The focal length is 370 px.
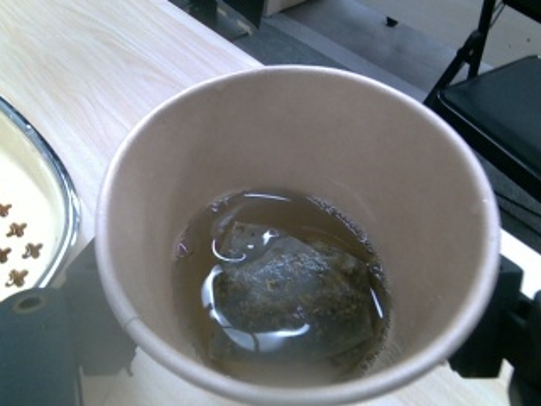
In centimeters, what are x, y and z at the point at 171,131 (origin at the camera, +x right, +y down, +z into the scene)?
(-2.4, -1.7, 8.7)

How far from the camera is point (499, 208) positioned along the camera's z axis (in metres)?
1.193

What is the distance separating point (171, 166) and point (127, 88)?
0.302 meters

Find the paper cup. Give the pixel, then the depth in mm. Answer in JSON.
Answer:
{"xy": [298, 229], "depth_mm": 124}

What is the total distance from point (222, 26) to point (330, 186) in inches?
67.42

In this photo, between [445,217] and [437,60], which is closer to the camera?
[445,217]

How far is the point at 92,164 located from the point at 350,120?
9.98 inches

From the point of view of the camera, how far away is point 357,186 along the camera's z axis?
0.112m

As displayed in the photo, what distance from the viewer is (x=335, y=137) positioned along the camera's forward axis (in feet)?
0.339

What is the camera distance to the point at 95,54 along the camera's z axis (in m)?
0.381

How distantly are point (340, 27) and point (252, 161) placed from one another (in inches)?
73.87

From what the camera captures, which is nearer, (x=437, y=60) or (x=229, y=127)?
(x=229, y=127)

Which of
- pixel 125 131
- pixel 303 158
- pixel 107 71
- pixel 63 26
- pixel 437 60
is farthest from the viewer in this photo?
pixel 437 60

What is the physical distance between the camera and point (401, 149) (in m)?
0.092

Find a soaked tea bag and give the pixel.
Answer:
(288, 288)

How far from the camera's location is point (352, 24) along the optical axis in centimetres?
179.7

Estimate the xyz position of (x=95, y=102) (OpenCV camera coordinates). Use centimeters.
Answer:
(-16.5, -9.5, 33.4)

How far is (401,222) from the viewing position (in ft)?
0.321

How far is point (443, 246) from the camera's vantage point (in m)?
0.083
